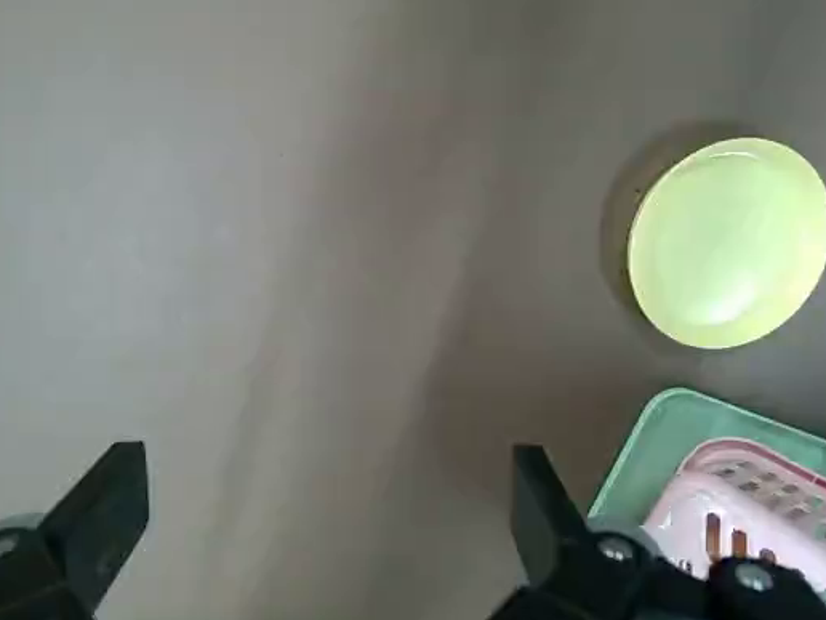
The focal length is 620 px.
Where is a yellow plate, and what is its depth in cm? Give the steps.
Position in the image: (732, 234)
Edges: (651, 322), (809, 164)
Apparent span = sqrt((809 - 651)^2 + (322 - 164)^2) = 223 px
Real span: about 18.5 cm
Depth = focal length * real span / apparent span = 620 * 18.5 / 223 = 51.4 cm
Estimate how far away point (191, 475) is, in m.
0.547
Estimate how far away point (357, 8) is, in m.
0.473
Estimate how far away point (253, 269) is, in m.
0.511
